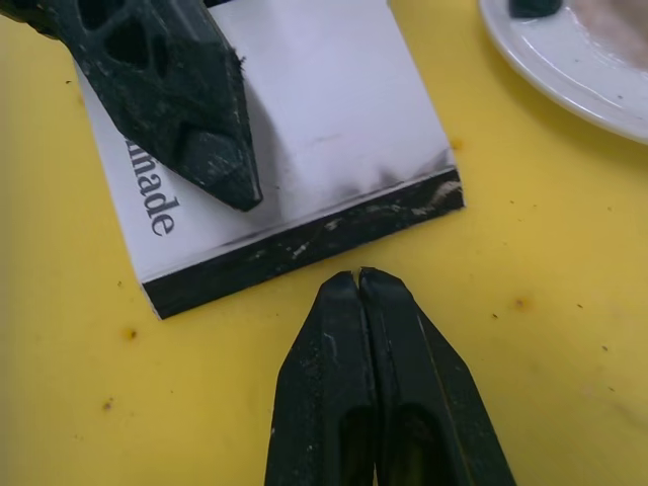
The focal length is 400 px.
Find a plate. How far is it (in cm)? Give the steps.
Pixel: (552, 51)
Endpoints: (546, 92), (592, 38)
Span in the image = √((592 - 546)² + (92 - 38)²) = 71 px
True span ≈ 2.0 cm
Distance from the camera = focal length · true span / span in the image = 400 · 2.0 / 71 = 11.3 cm
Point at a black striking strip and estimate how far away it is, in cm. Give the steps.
Pixel: (279, 253)
Endpoints: (151, 301), (460, 188)
Span in the image = √((460 - 151)² + (301 - 188)²) = 329 px
True span ≈ 8.3 cm
Distance from the camera = focal length · true span / span in the image = 400 · 8.3 / 329 = 10.1 cm
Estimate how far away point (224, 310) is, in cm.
10.0
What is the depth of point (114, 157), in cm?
10.1
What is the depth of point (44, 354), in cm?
10.0
